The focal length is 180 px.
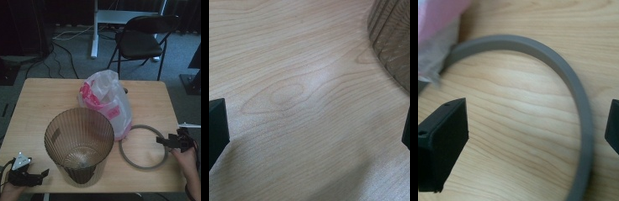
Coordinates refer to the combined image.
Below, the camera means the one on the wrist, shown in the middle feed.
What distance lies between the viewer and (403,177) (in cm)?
10.8

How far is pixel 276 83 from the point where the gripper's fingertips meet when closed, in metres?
0.034

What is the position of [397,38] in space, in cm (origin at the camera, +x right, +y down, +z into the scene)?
(6.5, -4.6, 13.8)

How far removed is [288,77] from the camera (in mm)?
129

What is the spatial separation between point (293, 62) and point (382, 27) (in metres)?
0.080

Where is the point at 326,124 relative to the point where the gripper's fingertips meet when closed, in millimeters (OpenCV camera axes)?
(8, 8, 2)

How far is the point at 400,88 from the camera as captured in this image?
5.66 inches

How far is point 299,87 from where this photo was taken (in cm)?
12.7

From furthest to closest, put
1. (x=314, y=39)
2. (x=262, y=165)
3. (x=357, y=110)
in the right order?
(x=314, y=39) → (x=357, y=110) → (x=262, y=165)

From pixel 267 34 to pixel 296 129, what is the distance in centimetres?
8.5

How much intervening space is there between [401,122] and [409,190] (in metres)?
0.043

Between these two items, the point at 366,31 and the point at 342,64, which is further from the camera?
the point at 366,31

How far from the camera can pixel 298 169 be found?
9.9cm

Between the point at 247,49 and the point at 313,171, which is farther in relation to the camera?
the point at 247,49

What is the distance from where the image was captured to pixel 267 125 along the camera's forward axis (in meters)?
0.108

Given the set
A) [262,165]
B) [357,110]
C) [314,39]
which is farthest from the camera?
[314,39]

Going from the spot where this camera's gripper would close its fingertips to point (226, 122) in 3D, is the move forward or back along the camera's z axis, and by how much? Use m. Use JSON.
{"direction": "back", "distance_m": 0.031}

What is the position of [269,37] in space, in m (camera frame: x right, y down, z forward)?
(-0.033, -0.052, 0.146)

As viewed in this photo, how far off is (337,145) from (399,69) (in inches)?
3.14

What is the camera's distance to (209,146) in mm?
71

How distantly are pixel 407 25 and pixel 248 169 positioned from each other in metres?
0.136

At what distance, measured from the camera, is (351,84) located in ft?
0.450

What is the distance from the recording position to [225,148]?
0.097 metres

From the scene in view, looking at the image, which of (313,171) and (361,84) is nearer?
(313,171)

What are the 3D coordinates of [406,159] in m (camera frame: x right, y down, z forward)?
(0.059, 0.036, 0.114)

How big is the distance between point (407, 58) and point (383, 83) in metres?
0.023

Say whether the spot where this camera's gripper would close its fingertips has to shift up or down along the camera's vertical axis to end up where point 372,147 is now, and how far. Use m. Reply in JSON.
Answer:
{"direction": "down", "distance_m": 0.021}
